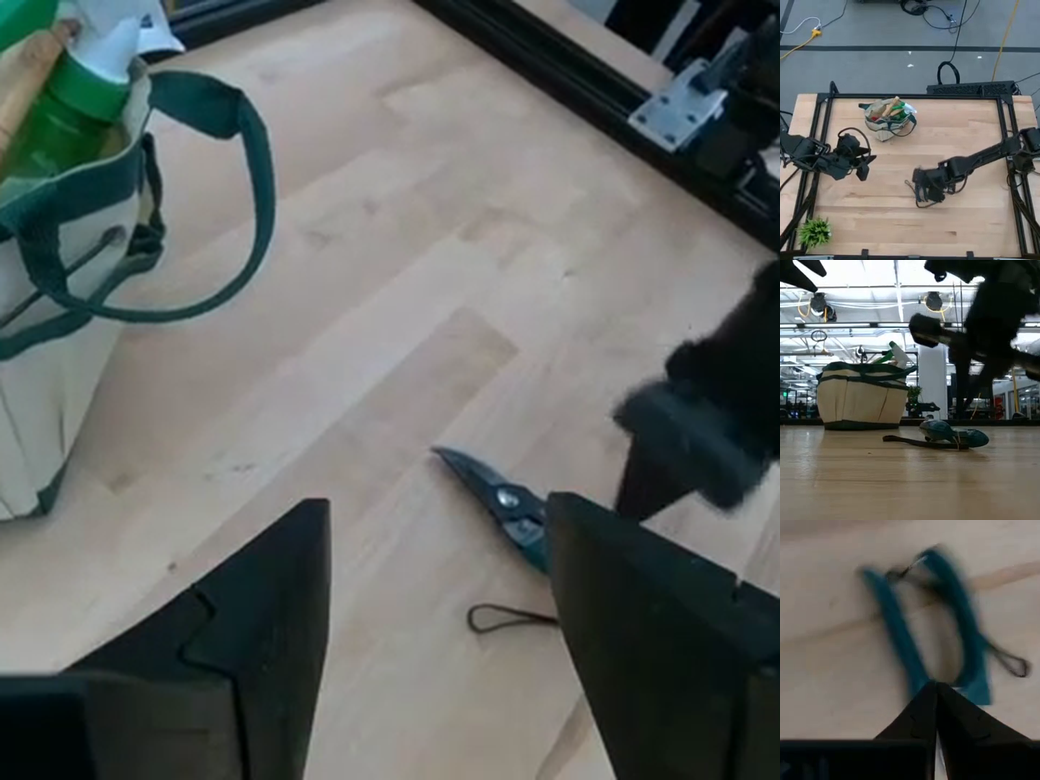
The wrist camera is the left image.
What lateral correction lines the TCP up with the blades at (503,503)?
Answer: right 6.3 centimeters
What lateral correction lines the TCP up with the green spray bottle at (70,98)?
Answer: left 13.1 centimeters
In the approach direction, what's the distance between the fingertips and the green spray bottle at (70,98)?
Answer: 21.0 centimeters
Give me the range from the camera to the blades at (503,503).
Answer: 38.1 centimeters
